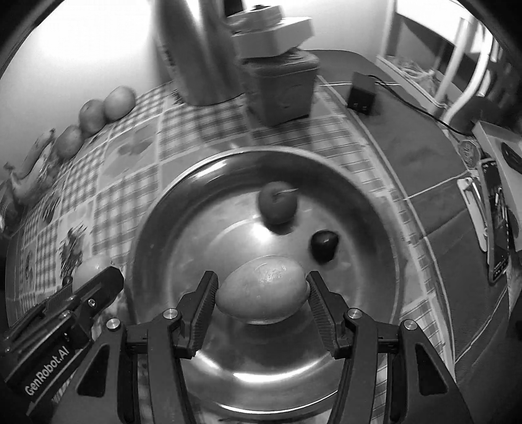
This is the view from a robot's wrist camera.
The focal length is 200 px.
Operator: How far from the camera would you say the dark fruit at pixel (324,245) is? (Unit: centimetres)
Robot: Roughly 15.3 cm from the viewpoint.
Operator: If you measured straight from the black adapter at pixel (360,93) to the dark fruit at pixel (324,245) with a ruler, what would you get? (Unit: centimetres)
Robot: 21.2 cm or so.
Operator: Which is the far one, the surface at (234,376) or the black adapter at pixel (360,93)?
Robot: Farther: the black adapter at pixel (360,93)
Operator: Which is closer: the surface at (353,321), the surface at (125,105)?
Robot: The surface at (353,321), it seems.
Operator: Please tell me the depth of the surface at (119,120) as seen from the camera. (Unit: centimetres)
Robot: Estimated at 29.0 cm.
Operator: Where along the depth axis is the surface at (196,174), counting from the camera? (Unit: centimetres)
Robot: It's about 17.6 cm away.
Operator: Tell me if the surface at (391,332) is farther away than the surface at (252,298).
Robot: Nope
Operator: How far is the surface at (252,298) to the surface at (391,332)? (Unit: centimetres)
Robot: Close to 6.8 cm.
